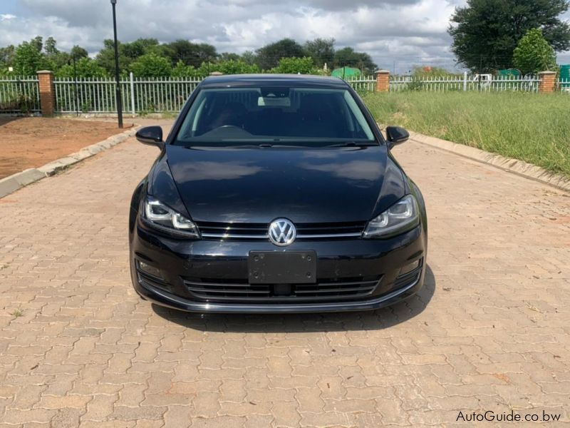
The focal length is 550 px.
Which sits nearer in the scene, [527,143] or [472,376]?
[472,376]

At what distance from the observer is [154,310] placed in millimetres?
3854

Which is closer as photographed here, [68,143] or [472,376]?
[472,376]

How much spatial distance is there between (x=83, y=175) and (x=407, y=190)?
24.1 feet

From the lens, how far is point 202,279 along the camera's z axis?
3191mm

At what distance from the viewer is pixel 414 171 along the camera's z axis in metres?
10.1

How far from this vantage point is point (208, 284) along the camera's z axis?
3203 mm

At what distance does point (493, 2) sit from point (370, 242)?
5354cm

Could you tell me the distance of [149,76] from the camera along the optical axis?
29625 mm

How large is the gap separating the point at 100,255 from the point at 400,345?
2.99 m

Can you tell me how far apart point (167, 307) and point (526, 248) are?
145 inches

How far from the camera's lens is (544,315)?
12.5 ft

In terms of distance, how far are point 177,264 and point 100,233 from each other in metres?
2.97

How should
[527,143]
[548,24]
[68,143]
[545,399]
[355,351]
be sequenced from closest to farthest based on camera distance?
[545,399]
[355,351]
[527,143]
[68,143]
[548,24]

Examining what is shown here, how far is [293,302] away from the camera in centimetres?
322

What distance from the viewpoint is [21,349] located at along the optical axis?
3.28 m

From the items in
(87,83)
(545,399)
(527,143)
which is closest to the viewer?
(545,399)

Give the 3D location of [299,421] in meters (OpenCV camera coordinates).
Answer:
(0.07, 0.98, 2.60)

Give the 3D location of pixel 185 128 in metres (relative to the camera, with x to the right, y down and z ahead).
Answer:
(-0.82, -0.70, 4.54)

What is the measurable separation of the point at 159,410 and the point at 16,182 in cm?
666

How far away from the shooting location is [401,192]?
352cm

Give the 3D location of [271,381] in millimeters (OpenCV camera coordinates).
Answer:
(-71, 903, 2961)

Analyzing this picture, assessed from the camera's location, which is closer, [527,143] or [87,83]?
[527,143]
